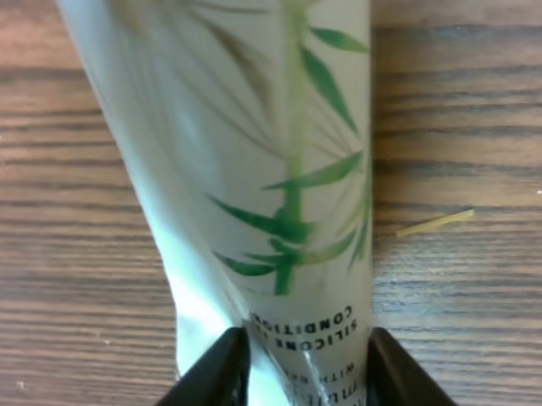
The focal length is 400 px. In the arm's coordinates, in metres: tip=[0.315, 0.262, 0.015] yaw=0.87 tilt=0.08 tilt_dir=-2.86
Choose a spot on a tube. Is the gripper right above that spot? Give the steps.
Tube: at (226, 60)
Going straight down, the gripper lands at: (306, 349)
Error right in the picture ≈ -0.016 m
Error up in the picture ≈ 0.064 m
Picture right, in the arm's axes = (cos(yaw), sin(yaw)) = (cos(0.87), sin(0.87)) = (0.645, 0.764)
Picture up, in the arm's axes = (-sin(yaw), cos(yaw)) = (-0.764, 0.645)
Move = error right × picture right + error up × picture up = -0.016 × (0.645, 0.764) + 0.064 × (-0.764, 0.645) = (-0.059, 0.029) m
New position = tip + move = (0.315, 0.262) + (-0.059, 0.029) = (0.256, 0.291) m
Length of the move = √((-0.059)² + 0.029²) = 0.066 m
Lined up (within 0.02 m)? 0.066 ≥ 0.02, so no
